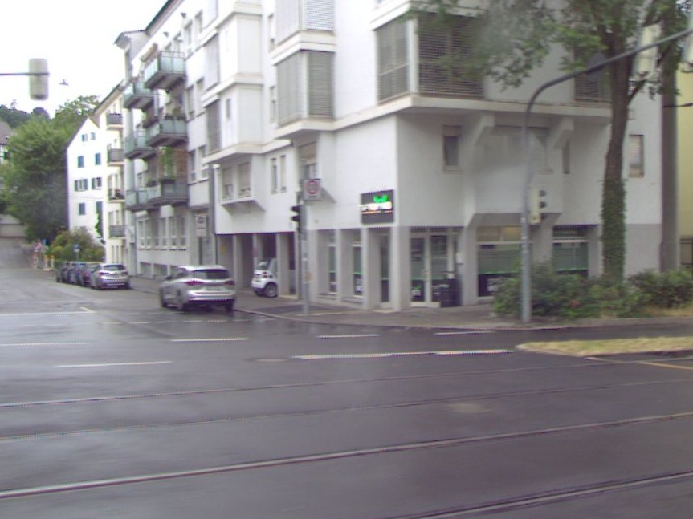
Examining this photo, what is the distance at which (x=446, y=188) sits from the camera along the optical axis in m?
22.9

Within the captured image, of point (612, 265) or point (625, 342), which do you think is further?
point (612, 265)

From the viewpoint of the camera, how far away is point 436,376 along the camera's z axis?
30.4ft

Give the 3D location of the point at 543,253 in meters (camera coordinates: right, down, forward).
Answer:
(6.08, -0.17, 24.48)

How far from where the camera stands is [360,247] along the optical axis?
24.2 m

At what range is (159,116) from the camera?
42516 mm

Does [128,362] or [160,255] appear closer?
[128,362]

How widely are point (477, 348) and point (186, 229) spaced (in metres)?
33.1

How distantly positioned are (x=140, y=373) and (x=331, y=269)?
18.5 meters

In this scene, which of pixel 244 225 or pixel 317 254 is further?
pixel 244 225

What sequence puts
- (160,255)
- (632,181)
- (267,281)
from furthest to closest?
(160,255) > (267,281) > (632,181)

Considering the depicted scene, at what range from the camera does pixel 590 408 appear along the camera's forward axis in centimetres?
761

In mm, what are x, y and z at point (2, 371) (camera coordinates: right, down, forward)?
(-4121, 1283, 9447)

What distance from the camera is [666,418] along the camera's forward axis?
7.37m

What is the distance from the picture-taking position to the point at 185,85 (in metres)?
42.9

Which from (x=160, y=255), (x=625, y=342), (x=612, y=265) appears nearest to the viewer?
(x=625, y=342)

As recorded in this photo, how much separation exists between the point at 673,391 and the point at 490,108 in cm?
1543

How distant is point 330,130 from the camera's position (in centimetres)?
2577

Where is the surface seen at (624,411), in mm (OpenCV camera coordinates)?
(2626, 1380, 7484)

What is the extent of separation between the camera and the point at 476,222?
23.6 meters

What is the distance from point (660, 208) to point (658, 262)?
153 centimetres

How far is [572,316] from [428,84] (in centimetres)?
702

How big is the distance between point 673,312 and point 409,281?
758 cm
